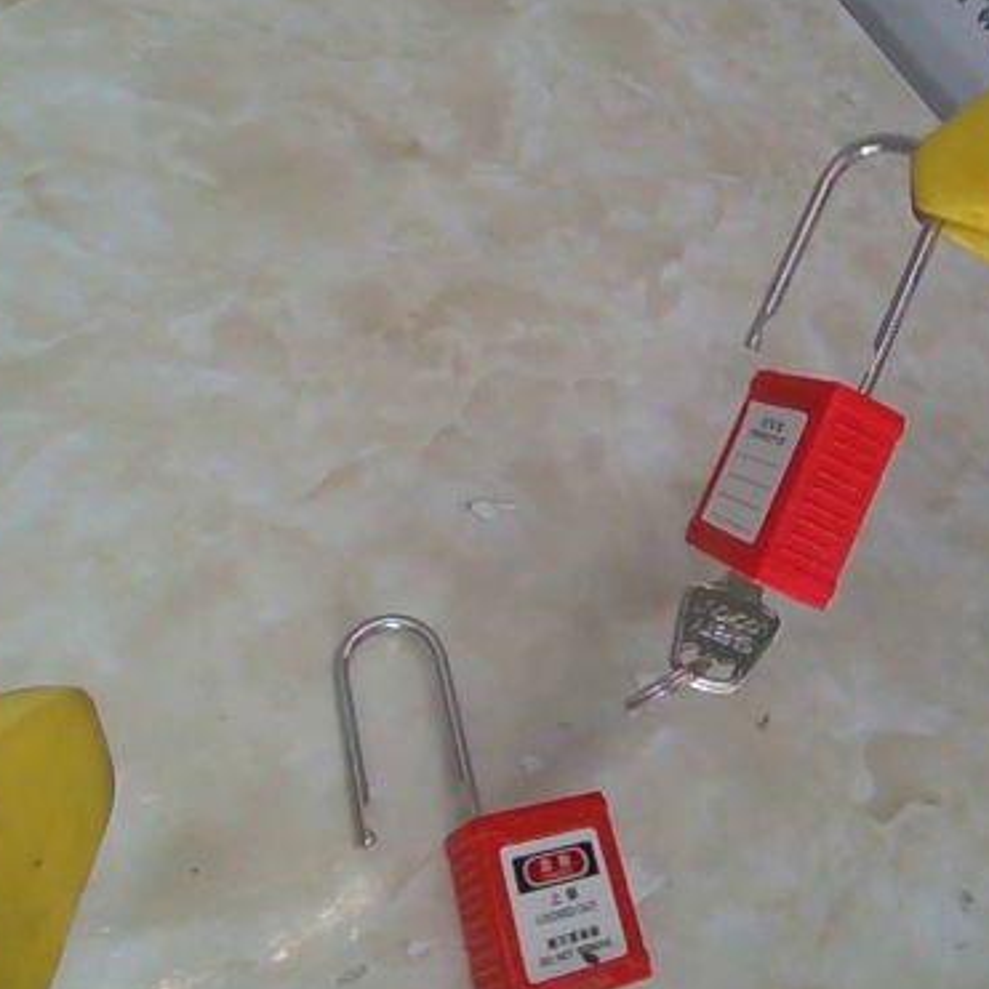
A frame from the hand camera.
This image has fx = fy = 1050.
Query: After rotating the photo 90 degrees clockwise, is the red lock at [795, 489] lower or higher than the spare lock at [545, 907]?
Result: lower
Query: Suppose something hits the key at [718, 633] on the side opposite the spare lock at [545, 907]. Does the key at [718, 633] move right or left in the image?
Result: left
